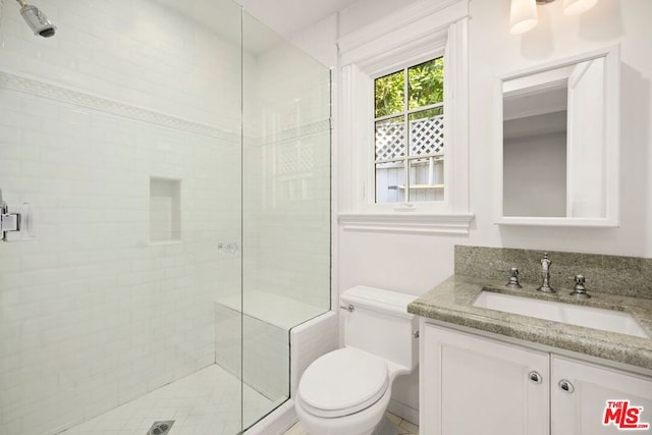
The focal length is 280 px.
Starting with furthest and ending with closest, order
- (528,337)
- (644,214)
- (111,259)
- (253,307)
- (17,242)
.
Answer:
(253,307) > (111,259) > (17,242) > (644,214) > (528,337)

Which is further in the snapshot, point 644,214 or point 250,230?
point 250,230

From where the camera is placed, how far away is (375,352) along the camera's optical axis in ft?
4.91

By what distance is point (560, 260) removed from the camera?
47.4 inches

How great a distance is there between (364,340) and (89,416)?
4.95 feet

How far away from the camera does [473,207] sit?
143 cm

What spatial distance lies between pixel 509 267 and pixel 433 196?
539 millimetres

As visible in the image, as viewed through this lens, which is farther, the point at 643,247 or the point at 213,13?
the point at 213,13

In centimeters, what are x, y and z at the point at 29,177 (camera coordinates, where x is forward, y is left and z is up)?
(130, 138, 18)

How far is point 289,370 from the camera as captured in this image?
165 cm

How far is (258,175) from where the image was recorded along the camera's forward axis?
2.07 m

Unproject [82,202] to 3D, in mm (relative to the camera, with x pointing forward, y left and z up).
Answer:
(1476, 1290, 81)

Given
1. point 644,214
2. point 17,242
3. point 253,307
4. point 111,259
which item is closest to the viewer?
point 644,214

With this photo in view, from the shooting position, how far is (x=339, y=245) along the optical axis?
1.95 metres

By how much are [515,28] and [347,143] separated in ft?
3.32

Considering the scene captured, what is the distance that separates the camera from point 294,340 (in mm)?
1633

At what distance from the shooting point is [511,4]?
49.3 inches

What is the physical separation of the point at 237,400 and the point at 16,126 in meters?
1.75

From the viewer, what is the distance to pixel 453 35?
1.47 metres

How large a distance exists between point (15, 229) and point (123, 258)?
474 mm

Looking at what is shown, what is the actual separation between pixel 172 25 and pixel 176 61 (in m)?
0.20

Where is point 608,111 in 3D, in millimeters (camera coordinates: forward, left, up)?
(1064, -1078, 404)

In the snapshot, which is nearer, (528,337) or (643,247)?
(528,337)
